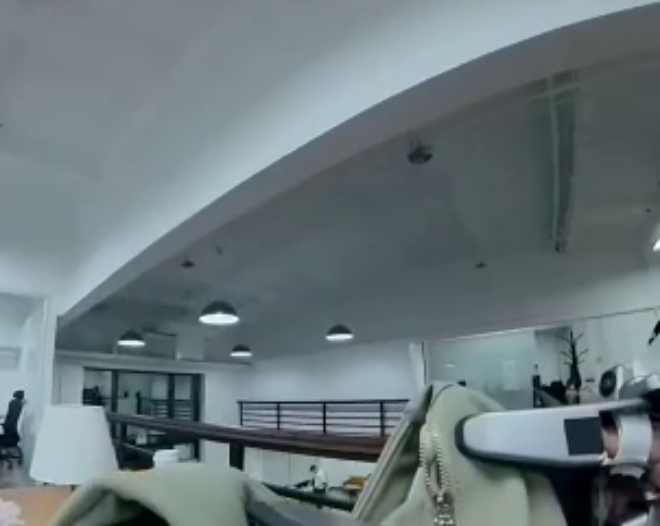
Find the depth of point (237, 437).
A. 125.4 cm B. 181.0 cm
A. 125.4 cm
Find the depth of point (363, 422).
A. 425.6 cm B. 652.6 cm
B. 652.6 cm
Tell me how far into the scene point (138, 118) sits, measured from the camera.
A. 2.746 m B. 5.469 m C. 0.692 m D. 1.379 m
A. 2.746 m
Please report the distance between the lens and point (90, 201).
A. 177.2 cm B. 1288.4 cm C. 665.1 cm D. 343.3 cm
D. 343.3 cm
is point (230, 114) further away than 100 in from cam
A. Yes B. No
B. No
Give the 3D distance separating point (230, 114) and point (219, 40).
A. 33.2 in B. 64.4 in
A. 33.2 in
